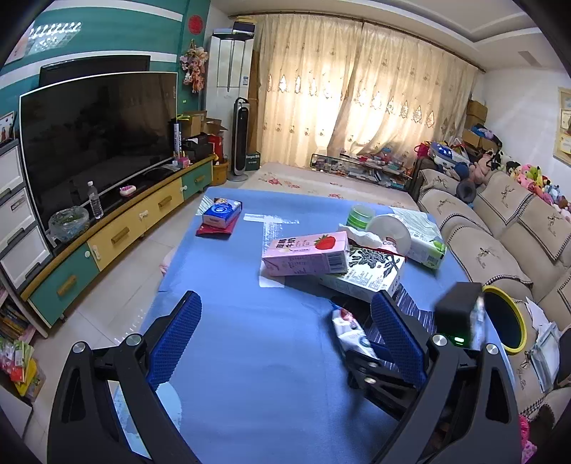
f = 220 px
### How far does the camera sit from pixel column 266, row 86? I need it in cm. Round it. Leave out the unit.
241

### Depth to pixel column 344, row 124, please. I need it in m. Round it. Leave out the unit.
2.56

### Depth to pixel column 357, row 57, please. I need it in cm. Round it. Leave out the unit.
196

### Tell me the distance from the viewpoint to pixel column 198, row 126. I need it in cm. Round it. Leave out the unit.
184

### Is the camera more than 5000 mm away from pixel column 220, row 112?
No

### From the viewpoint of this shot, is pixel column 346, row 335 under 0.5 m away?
Yes

